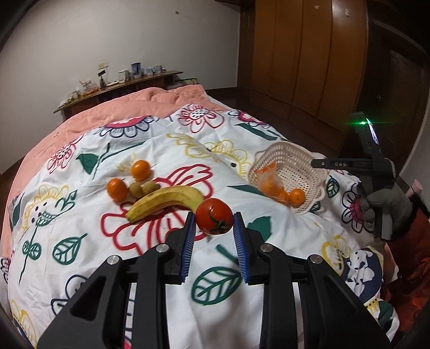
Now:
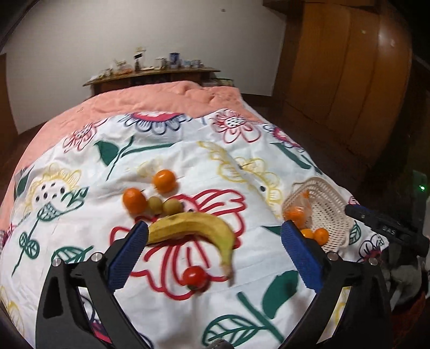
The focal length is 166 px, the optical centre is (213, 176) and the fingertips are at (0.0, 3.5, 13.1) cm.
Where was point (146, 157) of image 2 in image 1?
[123, 156]
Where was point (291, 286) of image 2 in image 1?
[265, 230]
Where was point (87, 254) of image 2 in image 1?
[83, 241]
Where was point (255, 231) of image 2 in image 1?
[222, 190]
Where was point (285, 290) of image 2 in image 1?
[260, 233]
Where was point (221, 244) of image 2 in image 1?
[193, 205]
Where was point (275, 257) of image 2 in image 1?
[245, 208]
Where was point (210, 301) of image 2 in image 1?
[193, 258]
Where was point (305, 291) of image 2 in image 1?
[280, 232]
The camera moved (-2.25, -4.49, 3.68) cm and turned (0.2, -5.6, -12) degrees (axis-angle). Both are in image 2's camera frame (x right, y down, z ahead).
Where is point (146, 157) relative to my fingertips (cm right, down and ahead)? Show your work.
In image 1: (123, 156)
Lens distortion: too large to triangulate
Depth ≈ 31.4 cm
Right of the camera ≈ -13.5 cm
Down from the camera ≈ -3.8 cm
From the fingertips = (right, down, depth) − fingertips = (-13.5, -3.8, 31.4) − (0.0, 3.5, 13.1) = (-13.5, -7.3, 18.3) cm
Between the fingers? no
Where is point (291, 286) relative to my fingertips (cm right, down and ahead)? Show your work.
In image 1: (265, 230)
Lens distortion: too large to triangulate
Depth ≈ 13.9 cm
Right of the camera ≈ 8.6 cm
Down from the camera ≈ 12.3 cm
From the fingertips = (right, down, depth) − fingertips = (8.6, 12.3, 13.9) − (0.0, 3.5, 13.1) = (8.6, 8.8, 0.8) cm
Between the fingers? no
